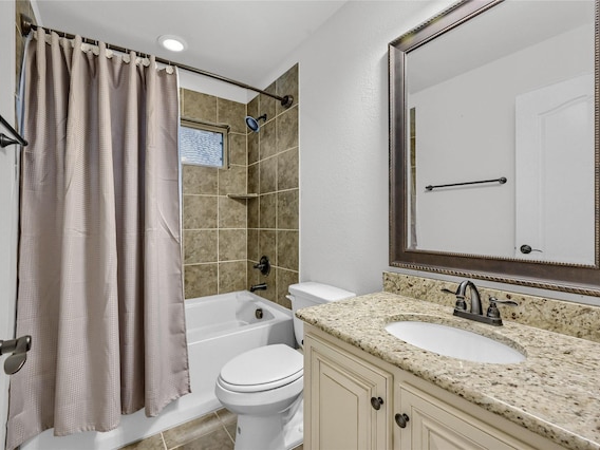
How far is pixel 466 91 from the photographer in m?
1.09

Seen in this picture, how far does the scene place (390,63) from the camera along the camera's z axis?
51.5 inches

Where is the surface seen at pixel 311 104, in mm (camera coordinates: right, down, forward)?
(68, -824, 1849)

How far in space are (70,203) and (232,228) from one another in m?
1.37

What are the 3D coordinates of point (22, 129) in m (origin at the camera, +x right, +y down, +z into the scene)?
(-1.29, -0.44, 1.18)

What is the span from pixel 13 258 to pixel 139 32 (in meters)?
1.56

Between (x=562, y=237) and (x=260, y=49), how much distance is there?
2.04 m

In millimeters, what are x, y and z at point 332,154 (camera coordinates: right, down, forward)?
(191, -432, 1677)

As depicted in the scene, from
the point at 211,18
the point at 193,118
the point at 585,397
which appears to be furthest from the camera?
the point at 193,118

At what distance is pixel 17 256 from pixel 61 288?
0.25 m

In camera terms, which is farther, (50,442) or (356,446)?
(50,442)

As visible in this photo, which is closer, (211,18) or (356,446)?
(356,446)

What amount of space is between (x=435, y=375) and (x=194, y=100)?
250cm

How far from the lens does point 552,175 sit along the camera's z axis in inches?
35.4

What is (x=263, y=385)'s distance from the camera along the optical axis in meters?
1.22

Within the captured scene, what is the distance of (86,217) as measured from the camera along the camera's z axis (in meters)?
1.31

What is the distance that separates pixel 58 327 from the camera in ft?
3.99

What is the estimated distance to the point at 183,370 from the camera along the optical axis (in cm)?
153

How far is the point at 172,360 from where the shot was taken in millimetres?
1494

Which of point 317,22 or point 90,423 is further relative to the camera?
point 317,22

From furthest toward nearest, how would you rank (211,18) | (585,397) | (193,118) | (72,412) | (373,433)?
(193,118) → (211,18) → (72,412) → (373,433) → (585,397)

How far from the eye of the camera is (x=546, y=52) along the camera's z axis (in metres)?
0.91

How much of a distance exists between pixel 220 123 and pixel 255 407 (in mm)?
2210
